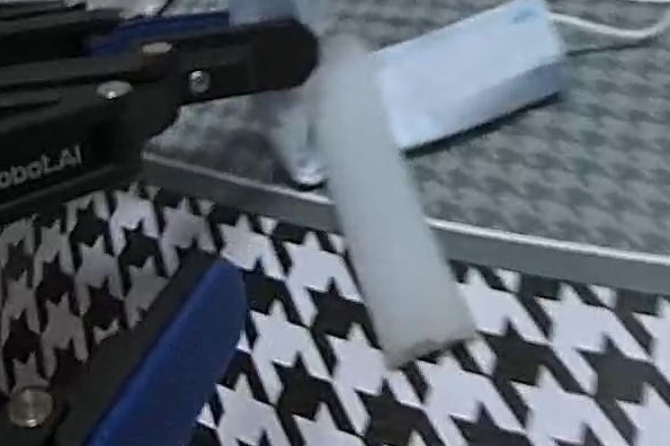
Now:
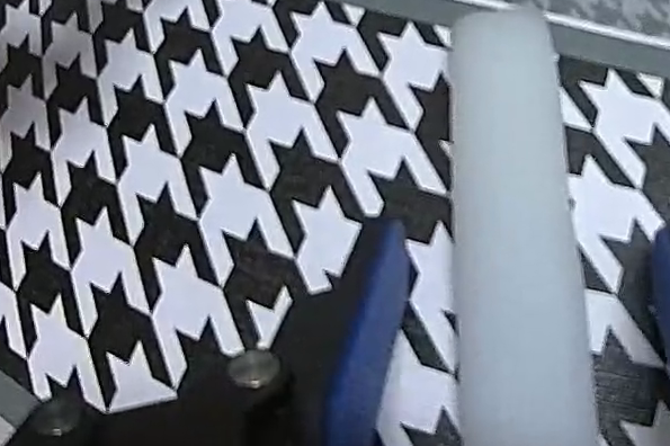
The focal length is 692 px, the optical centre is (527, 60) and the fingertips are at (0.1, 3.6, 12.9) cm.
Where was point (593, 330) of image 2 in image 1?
out of view
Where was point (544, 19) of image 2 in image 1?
[597, 254]
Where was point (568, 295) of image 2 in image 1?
out of view
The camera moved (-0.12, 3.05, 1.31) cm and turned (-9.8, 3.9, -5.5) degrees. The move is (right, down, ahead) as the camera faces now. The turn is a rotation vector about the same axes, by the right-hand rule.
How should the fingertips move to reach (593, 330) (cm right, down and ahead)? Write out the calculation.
Same point in image 1: out of view, so can't triangulate
Depth ≈ 12.0 cm
Right of the camera ≈ 1.2 cm
Down from the camera ≈ 5.0 cm
Offset = (right, down, depth) - fingertips = (1.2, 5.0, 12.0) - (0.1, 3.6, 12.9) = (1.1, 1.4, -0.9) cm
Between the fingers? maybe
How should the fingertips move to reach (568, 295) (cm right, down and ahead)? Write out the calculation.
Same point in image 1: out of view, so can't triangulate
Depth ≈ 11.4 cm
Right of the camera ≈ 0.7 cm
Down from the camera ≈ 4.1 cm
Offset = (right, down, depth) - fingertips = (0.7, 4.1, 11.4) - (0.1, 3.6, 12.9) = (0.6, 0.5, -1.5) cm
Between the fingers? yes
